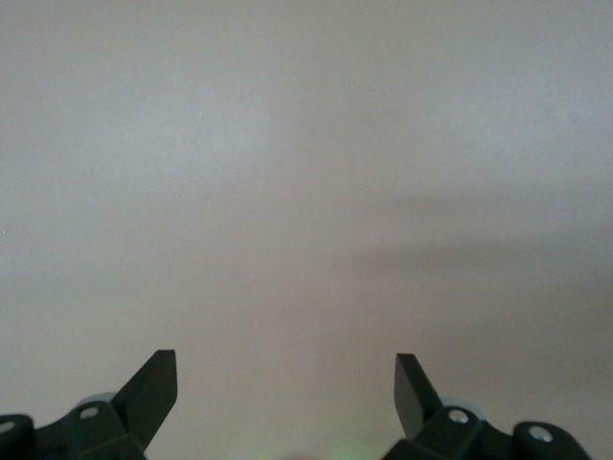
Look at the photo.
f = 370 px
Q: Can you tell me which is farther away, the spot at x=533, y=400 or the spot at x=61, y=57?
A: spot at x=533, y=400
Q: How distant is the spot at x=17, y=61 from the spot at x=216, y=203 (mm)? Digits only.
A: 362
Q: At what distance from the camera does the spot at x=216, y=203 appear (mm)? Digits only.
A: 590
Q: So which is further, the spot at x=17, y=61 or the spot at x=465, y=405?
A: spot at x=465, y=405
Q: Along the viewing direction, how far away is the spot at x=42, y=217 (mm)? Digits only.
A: 596
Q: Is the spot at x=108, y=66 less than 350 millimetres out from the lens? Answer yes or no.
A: No.
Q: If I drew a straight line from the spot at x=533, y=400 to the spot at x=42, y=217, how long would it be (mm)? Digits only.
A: 882
